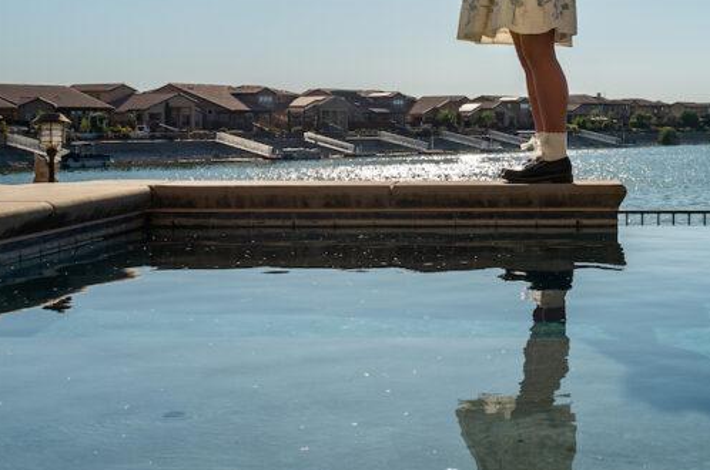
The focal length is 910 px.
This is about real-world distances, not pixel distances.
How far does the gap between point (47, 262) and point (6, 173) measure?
6831 centimetres

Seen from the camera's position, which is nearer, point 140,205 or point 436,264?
point 436,264

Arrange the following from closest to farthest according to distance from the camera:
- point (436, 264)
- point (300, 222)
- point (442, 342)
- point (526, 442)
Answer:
point (526, 442)
point (442, 342)
point (436, 264)
point (300, 222)

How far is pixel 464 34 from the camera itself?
7.64 m

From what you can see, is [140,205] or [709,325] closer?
[709,325]

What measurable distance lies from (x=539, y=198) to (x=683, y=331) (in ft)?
11.8

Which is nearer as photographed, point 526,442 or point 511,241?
point 526,442

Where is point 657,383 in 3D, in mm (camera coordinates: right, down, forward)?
(1164, 575, 3370)

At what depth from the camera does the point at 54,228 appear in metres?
7.08

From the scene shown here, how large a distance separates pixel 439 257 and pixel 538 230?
127 cm

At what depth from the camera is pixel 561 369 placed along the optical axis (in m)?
3.62

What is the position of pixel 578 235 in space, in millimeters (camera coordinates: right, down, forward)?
(1954, 8, 7728)

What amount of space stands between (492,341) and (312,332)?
883mm

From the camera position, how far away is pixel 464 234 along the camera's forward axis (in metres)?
7.81

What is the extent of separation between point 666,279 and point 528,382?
8.71 feet

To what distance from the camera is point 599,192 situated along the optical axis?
25.1 feet

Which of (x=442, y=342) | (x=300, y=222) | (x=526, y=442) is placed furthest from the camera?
(x=300, y=222)

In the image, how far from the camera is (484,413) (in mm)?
3101

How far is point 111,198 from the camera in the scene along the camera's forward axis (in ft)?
25.6

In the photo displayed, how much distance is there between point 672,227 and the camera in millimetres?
9046

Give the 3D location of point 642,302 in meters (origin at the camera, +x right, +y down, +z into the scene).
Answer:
(1.64, 0.39, 4.99)

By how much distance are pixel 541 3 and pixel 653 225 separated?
3.22 m

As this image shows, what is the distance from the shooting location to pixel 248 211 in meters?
8.35
